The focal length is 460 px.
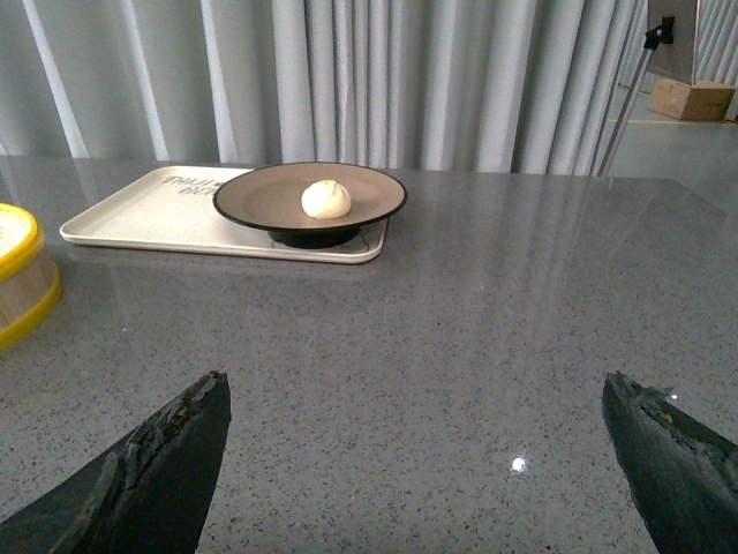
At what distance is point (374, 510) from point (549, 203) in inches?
21.14

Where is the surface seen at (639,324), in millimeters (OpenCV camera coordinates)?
(239, 37, 404)

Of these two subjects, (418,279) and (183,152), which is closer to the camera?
(418,279)

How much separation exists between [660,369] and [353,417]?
24.1 centimetres

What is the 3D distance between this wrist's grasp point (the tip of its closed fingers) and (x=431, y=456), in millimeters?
200

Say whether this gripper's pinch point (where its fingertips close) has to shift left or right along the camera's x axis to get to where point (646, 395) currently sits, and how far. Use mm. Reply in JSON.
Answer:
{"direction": "right", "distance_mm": 46}

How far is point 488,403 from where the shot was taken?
320mm

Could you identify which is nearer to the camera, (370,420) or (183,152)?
(370,420)

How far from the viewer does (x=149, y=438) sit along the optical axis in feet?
0.24

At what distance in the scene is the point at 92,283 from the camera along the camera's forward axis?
1.463 ft

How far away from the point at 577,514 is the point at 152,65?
0.80 meters

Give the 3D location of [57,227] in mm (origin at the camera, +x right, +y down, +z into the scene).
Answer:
(-381, -67, 555)

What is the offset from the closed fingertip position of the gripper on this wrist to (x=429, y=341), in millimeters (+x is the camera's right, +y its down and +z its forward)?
(41, 25, 278)

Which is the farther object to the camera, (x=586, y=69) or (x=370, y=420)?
(x=586, y=69)

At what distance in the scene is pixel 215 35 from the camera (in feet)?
2.24

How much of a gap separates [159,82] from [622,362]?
0.76 m

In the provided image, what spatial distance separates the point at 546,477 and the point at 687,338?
0.707 ft

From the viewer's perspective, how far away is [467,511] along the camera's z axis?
24.9cm

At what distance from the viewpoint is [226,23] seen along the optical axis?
0.68 meters

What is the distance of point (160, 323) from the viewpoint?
392mm

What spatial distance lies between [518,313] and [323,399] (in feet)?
0.66

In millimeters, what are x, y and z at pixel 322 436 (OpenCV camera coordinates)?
(-30, 98, 291)

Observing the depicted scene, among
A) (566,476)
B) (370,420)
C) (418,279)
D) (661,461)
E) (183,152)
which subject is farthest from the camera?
(183,152)

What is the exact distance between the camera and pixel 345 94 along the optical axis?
2.377 feet

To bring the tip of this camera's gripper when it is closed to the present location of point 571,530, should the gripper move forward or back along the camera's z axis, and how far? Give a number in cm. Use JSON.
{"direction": "forward", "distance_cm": 14.1}

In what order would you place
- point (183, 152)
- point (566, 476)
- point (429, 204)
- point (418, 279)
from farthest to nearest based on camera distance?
1. point (183, 152)
2. point (429, 204)
3. point (418, 279)
4. point (566, 476)

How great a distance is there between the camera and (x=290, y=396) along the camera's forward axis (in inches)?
12.60
